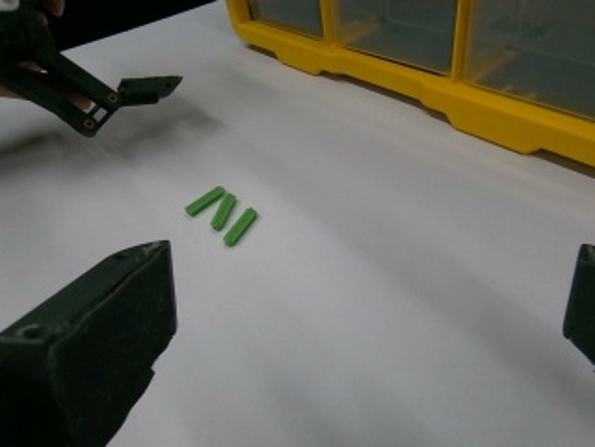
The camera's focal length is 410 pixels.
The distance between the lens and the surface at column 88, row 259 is 230 mm.
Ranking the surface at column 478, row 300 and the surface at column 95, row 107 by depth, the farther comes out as the surface at column 95, row 107.
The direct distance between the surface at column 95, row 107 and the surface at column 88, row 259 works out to 102 mm.
